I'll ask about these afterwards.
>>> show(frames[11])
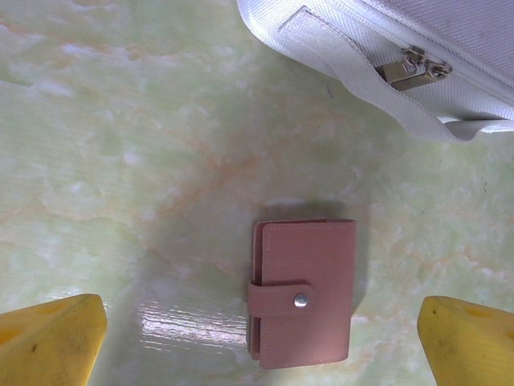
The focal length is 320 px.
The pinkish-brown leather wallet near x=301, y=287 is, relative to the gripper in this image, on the right.
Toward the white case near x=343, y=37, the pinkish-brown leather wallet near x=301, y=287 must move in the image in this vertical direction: up.
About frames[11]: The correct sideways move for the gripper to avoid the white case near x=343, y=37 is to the left.
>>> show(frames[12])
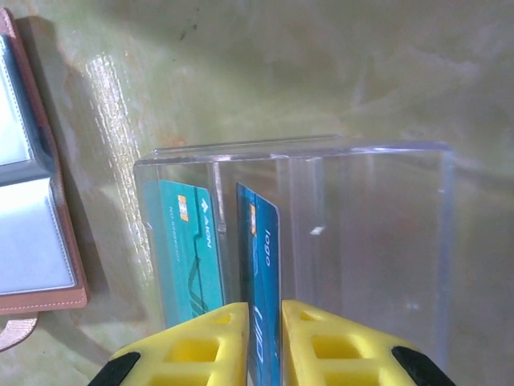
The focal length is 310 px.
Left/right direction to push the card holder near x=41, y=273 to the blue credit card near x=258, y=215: right.
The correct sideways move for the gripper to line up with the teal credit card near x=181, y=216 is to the left.
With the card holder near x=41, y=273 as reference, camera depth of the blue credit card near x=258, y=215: closer.
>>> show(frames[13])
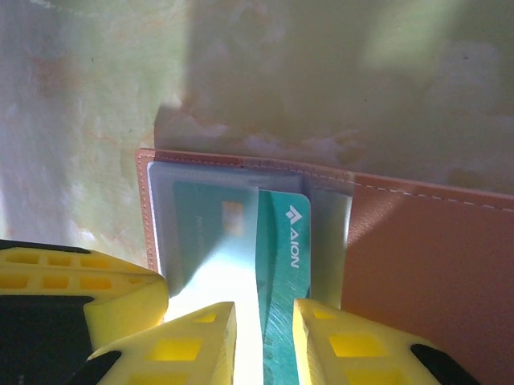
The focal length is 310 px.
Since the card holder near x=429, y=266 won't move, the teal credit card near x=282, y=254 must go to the right in the image to meet it.
